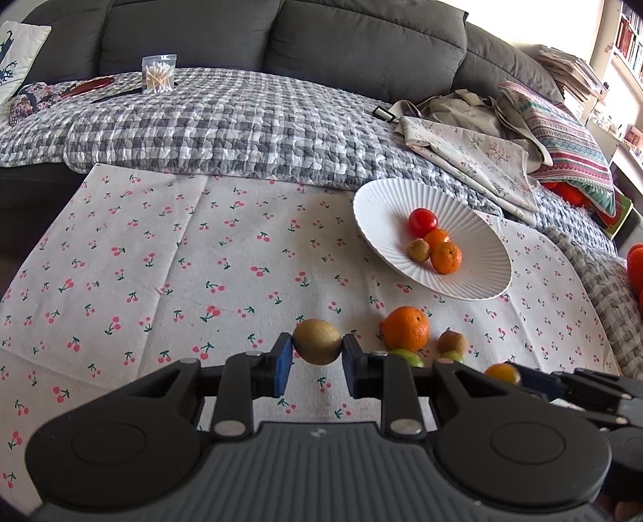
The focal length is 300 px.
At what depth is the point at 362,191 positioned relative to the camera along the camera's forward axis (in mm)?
361

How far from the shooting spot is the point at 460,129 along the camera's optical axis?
57.3cm

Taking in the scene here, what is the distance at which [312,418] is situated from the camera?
0.664ft

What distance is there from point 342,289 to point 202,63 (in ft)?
2.671

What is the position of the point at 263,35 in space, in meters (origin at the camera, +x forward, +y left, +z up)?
(0.686, 0.161, 0.703)

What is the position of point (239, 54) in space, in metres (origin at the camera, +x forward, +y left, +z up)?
(0.689, 0.227, 0.629)

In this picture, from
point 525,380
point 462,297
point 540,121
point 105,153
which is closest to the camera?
point 525,380

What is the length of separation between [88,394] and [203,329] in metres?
0.116

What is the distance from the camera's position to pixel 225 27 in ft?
2.081

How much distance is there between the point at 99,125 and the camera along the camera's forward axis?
1.106 feet

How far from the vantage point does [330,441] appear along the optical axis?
0.186 feet

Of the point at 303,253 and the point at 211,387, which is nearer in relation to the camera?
the point at 211,387

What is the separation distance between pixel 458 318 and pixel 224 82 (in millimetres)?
680

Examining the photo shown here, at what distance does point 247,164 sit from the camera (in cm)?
38.4

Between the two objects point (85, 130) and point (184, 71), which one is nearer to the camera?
point (85, 130)

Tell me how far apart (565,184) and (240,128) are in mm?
832

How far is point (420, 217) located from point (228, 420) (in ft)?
1.157

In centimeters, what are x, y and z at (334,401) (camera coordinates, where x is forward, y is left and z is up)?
(21.3, -1.3, -10.1)

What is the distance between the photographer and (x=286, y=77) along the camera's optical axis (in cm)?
71.2

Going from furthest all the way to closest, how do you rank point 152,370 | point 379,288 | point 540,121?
1. point 540,121
2. point 379,288
3. point 152,370

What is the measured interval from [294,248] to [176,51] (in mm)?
808

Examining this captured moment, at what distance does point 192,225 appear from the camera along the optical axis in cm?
31.5

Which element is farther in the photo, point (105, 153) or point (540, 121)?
point (540, 121)
